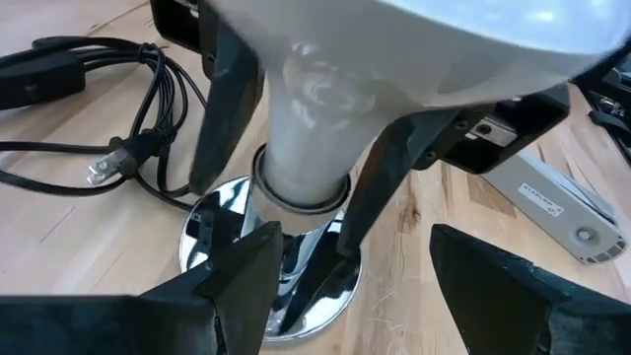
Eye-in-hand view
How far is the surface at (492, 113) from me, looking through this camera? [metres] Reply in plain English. Maybe 0.143 meters.
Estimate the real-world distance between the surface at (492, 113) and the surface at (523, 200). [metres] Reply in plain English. I'd say 0.161 meters.
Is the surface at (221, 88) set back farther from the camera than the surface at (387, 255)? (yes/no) No
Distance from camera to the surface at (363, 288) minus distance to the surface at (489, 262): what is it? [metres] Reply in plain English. Close to 0.113 meters.
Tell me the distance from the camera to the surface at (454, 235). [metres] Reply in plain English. Looks like 0.091 meters.
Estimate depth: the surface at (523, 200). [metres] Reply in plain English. Estimated at 0.266 meters.
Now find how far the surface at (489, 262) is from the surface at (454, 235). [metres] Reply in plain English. I'd say 0.018 meters.
